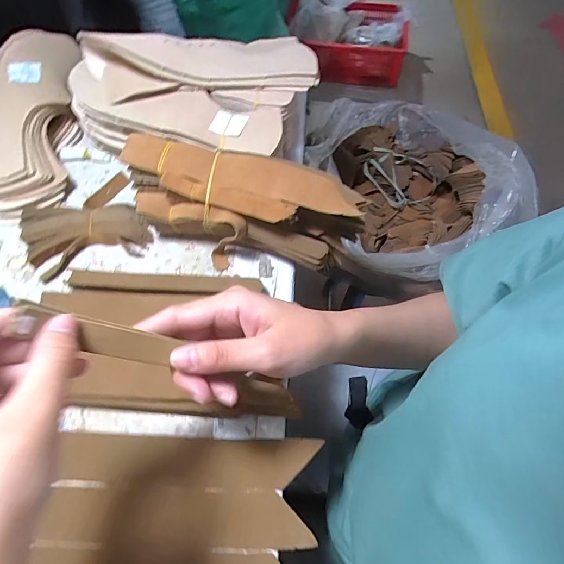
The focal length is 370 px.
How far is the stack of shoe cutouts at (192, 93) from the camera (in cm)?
42.9
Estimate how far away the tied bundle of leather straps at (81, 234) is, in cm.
40.3
